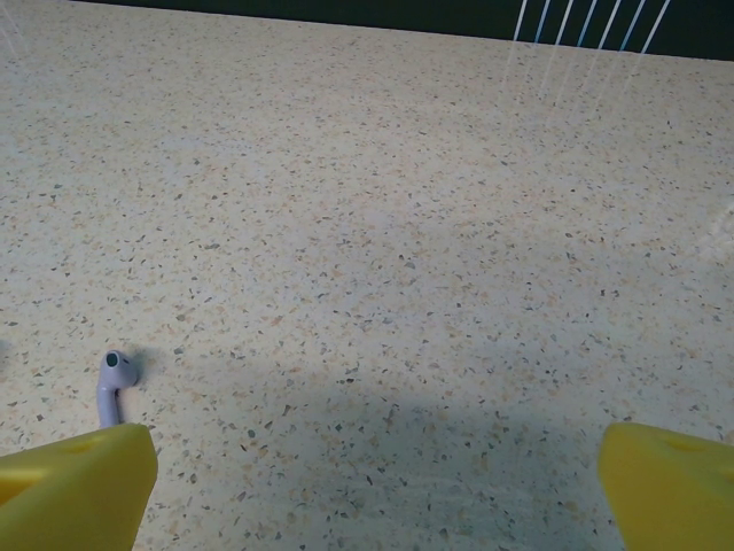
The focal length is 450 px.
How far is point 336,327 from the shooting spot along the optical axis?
20.2 centimetres

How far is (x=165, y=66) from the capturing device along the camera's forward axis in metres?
0.35

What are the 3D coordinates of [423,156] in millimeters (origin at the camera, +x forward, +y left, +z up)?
(283, -35, 78)

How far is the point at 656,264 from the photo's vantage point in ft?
0.76

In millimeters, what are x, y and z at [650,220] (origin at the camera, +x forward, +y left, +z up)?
(252, -160, 33)

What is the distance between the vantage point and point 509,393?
0.18 metres

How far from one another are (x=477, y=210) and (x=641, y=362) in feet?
0.37

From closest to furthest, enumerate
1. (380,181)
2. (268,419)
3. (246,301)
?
1. (268,419)
2. (246,301)
3. (380,181)

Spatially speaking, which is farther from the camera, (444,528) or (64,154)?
(64,154)

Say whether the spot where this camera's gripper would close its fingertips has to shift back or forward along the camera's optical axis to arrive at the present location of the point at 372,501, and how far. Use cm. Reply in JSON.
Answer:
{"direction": "forward", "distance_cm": 6.4}

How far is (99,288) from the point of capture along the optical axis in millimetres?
211

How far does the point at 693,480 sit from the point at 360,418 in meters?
0.12

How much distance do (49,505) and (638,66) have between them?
461 mm

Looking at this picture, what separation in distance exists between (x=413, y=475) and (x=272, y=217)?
5.93 inches

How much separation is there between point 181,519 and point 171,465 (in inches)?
0.77

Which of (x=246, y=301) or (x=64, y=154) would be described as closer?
(x=246, y=301)

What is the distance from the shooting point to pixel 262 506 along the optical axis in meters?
0.15

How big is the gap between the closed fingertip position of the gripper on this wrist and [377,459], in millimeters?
79

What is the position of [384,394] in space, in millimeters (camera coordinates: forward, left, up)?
(182, -7, -46)

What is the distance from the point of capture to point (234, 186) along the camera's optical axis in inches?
10.26

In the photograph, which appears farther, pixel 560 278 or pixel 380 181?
pixel 380 181

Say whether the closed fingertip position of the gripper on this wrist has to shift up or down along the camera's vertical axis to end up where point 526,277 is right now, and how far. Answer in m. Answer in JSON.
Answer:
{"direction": "up", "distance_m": 0.036}

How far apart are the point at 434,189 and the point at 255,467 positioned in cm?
17.6

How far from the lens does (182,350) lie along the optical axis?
192 mm

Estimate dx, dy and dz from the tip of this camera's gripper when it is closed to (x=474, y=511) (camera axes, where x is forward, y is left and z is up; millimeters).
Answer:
(62, -35, -46)

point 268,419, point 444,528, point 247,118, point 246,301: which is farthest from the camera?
point 247,118

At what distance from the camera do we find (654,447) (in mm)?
77
